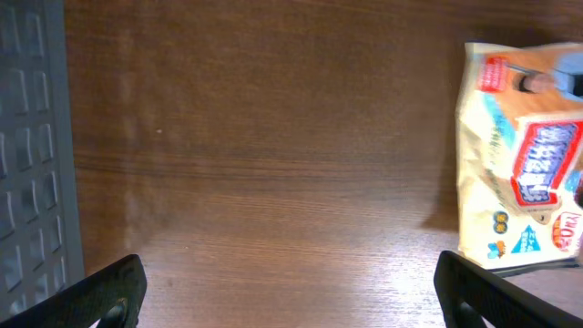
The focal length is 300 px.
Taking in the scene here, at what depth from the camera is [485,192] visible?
27.0 centimetres

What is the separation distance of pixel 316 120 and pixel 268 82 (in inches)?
2.19

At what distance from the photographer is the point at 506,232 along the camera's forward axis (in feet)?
0.907

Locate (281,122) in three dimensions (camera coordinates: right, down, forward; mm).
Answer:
(-10, -39, 273)

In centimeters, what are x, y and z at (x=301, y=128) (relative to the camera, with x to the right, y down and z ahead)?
(0.8, -3.3, 27.5)

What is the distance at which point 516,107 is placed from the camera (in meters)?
0.246

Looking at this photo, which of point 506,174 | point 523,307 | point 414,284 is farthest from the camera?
point 414,284

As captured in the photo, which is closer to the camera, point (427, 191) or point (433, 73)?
point (433, 73)

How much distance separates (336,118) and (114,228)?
239mm

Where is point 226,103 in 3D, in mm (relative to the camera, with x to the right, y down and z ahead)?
(-60, -55, 266)

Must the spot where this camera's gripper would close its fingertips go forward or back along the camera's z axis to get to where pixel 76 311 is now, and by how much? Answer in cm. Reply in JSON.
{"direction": "back", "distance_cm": 2.9}

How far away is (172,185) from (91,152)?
0.255 feet

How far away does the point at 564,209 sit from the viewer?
27.2 cm

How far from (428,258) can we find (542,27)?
24.5 centimetres

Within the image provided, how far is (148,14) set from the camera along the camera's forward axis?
0.246m

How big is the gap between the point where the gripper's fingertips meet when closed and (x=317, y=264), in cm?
22.7

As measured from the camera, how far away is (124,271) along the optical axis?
84 millimetres

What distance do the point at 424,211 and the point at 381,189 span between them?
54 millimetres

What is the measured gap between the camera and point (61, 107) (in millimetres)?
250

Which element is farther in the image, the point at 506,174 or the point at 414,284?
the point at 414,284

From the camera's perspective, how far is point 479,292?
0.246ft

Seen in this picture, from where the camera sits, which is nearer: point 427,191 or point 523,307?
point 523,307

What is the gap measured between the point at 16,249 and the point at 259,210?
7.21 inches

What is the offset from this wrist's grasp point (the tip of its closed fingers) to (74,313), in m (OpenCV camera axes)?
(-0.048, 0.000, -0.030)

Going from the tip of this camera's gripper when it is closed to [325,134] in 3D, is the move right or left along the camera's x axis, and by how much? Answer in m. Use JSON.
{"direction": "right", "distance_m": 0.032}

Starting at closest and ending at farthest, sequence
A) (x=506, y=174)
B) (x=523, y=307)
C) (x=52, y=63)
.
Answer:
(x=523, y=307) → (x=52, y=63) → (x=506, y=174)

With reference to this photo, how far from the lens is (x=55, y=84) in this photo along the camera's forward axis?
242mm
